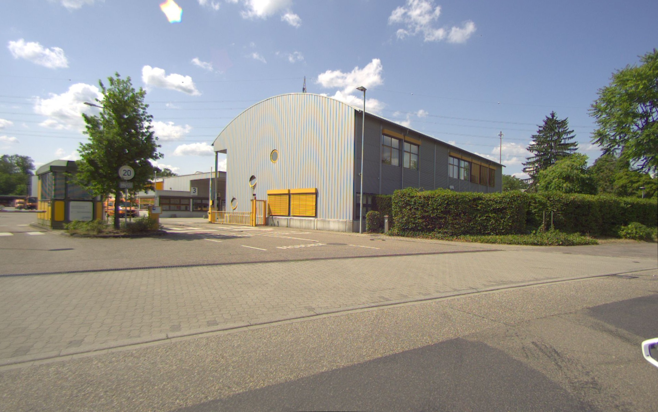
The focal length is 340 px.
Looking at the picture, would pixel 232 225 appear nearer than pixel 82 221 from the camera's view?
No

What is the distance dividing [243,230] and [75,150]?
8201 mm

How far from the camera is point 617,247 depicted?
13964 millimetres

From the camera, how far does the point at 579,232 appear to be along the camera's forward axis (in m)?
18.4

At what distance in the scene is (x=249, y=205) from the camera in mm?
25067

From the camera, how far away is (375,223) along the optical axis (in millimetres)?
20042

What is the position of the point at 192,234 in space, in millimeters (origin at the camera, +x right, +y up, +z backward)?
(-6430, -1155, -15655)

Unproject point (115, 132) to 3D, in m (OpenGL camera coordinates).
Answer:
(-9.26, 3.12, -14.46)

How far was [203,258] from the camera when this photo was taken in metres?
9.14

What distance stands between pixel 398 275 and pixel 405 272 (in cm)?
31

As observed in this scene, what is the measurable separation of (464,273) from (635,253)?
923 cm

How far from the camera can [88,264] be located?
805cm

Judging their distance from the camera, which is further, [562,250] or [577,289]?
[562,250]

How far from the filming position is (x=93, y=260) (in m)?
8.60

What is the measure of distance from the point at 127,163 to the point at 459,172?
29.4 m

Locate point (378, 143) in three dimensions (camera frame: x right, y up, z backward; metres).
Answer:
(3.16, 4.20, -22.82)

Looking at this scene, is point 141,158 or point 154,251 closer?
point 154,251

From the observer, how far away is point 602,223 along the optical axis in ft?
65.4

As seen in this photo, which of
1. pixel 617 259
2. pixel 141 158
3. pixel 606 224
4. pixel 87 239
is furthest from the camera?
pixel 606 224

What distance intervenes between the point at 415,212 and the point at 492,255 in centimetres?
671

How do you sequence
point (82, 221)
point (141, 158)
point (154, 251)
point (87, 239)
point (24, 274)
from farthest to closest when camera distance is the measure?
point (141, 158), point (82, 221), point (87, 239), point (154, 251), point (24, 274)

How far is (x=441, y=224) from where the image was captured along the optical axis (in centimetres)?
1721

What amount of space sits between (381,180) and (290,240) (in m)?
10.6
